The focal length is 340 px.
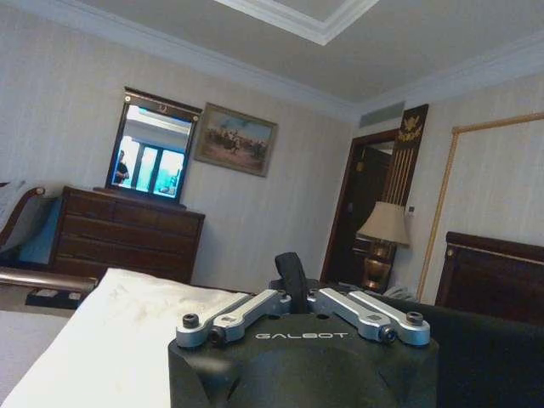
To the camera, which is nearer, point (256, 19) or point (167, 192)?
point (256, 19)

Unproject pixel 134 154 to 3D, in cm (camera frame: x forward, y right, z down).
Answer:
(320.5, -133.1, -52.3)

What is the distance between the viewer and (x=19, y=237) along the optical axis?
2.503m

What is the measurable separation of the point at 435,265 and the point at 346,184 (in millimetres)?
1619

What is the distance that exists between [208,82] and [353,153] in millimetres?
1773

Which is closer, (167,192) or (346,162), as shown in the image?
(167,192)

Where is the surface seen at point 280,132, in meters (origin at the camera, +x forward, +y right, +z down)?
(3.696, 0.080, -0.843)

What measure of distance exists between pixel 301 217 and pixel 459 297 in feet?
6.433

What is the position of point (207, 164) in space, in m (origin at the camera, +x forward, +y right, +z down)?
(3.468, -0.680, -0.457)

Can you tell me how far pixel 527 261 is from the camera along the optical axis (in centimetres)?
182.3

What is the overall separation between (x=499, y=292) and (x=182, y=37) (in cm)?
327.8

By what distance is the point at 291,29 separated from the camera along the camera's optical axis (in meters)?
2.623

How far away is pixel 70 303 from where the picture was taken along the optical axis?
8.301 feet

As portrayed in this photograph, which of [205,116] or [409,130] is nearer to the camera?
[409,130]

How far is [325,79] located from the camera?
11.235ft

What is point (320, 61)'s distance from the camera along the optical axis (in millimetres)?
3081

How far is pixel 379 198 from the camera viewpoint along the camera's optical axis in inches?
142.43

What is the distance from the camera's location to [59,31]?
295.6cm

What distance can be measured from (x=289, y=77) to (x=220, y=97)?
764mm

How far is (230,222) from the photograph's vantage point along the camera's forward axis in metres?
3.586

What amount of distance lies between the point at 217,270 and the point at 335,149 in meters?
1.925

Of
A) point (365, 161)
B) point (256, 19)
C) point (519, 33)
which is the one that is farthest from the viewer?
point (365, 161)

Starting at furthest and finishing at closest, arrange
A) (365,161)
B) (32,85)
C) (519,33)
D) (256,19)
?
(365,161), (32,85), (256,19), (519,33)
